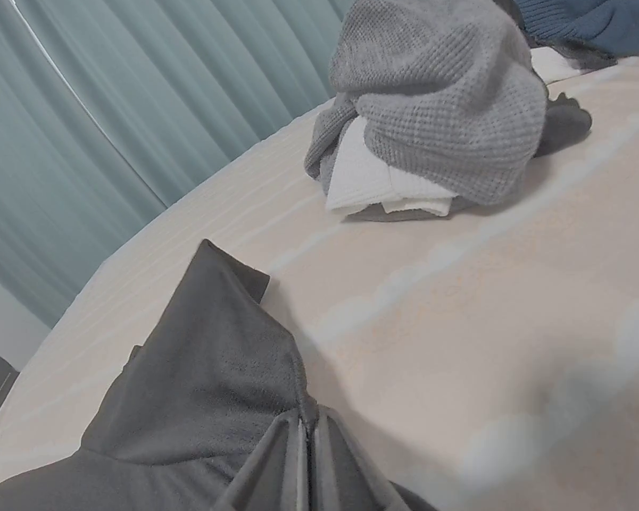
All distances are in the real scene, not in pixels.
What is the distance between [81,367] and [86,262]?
5.450ft

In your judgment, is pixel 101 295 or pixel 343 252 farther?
pixel 101 295

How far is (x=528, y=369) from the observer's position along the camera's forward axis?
0.07m

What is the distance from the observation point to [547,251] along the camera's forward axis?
95 mm

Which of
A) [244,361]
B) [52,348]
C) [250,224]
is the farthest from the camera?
[52,348]

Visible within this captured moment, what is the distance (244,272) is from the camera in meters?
0.15

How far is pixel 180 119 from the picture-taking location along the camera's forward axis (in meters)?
1.11

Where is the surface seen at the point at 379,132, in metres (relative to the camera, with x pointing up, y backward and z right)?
(0.062, -0.132, 0.031)

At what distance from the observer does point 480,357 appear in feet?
0.27

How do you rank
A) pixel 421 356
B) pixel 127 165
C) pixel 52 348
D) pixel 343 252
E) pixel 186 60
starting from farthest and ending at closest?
pixel 127 165 → pixel 186 60 → pixel 52 348 → pixel 343 252 → pixel 421 356

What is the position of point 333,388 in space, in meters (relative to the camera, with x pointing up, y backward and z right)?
(-0.051, -0.098, 0.006)

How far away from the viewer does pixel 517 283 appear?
93mm

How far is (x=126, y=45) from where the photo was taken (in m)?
0.87

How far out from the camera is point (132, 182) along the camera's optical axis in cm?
121.3

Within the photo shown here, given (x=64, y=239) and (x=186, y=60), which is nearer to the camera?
(x=186, y=60)

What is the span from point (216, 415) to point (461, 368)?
0.10m

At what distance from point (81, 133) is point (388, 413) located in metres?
1.68

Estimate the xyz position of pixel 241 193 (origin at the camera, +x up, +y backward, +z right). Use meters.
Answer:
(0.101, -0.426, -0.125)

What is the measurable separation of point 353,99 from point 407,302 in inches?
6.50

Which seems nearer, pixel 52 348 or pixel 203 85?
pixel 52 348

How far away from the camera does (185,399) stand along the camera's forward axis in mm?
115

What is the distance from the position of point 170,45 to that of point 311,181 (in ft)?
4.04
